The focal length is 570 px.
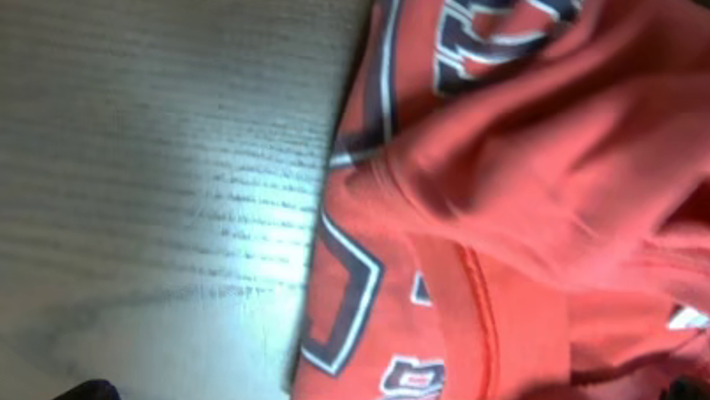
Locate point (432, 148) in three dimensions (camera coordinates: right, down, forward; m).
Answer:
(0.021, -0.014, 0.152)

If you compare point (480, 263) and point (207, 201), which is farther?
point (207, 201)

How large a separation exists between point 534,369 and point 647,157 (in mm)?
107

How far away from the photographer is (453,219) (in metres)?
0.15

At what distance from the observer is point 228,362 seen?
248 mm

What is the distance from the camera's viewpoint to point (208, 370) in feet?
0.82

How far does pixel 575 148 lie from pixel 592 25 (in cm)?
3.1

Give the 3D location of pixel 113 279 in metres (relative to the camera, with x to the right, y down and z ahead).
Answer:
(-0.092, 0.031, 0.226)

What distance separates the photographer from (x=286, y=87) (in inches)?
7.68

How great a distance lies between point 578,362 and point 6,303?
220 mm

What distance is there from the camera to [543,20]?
14.1 centimetres

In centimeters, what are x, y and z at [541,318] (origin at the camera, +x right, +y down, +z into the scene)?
(6.6, 4.2, 19.8)

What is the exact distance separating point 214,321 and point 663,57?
7.42 inches

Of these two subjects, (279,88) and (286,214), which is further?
(286,214)

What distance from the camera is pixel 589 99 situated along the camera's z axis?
0.455 feet

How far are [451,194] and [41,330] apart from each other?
0.18 m

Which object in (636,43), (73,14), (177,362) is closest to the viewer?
(636,43)

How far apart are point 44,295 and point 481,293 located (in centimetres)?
16.6

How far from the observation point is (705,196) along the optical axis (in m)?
0.17

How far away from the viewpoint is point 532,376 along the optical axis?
8.24 inches

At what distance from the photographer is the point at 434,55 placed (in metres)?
0.15

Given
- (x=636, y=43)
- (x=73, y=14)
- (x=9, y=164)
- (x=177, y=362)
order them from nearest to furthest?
(x=636, y=43)
(x=73, y=14)
(x=9, y=164)
(x=177, y=362)
